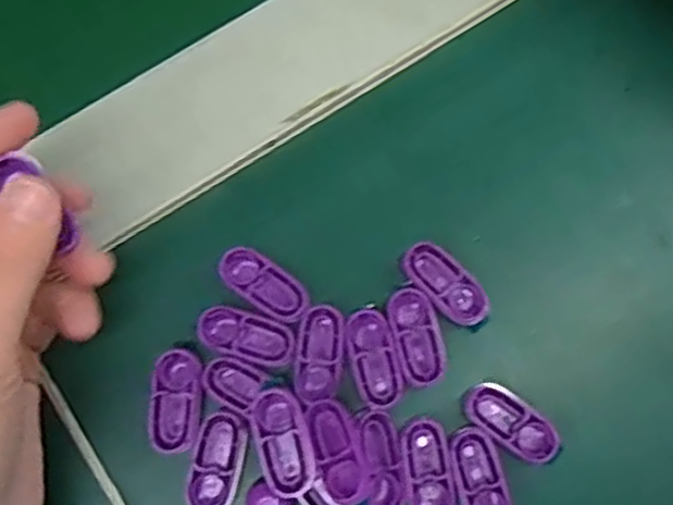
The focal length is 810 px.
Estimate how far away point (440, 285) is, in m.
0.28
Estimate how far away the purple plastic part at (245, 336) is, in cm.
27.4
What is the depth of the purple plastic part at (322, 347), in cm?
27.4
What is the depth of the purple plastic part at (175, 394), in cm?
27.1
